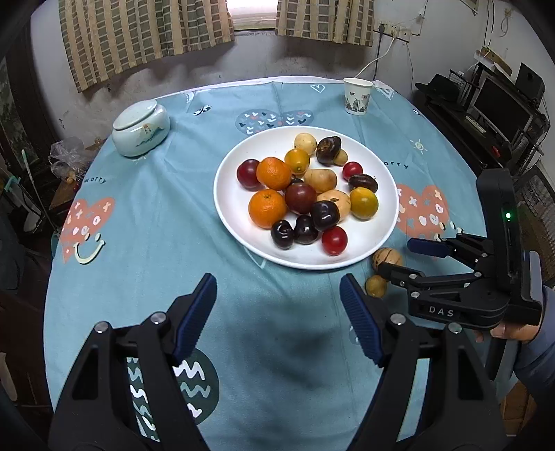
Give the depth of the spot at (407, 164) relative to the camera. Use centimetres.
34.2 cm
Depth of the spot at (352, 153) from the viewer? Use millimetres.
329 mm
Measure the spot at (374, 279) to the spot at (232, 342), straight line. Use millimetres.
169 mm
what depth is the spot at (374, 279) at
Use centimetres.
21.8 cm
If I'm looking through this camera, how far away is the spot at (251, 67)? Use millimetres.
865 mm
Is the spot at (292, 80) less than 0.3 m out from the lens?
no
